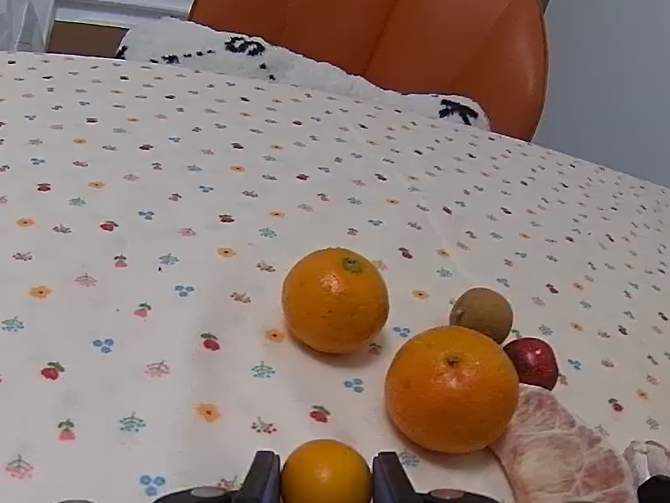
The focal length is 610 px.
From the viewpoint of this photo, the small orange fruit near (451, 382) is 0.180 m away.
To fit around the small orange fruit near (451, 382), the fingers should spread 0.042 m.
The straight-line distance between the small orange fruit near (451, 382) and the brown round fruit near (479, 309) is 0.067 m.
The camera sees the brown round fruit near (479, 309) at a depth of 0.239 m.
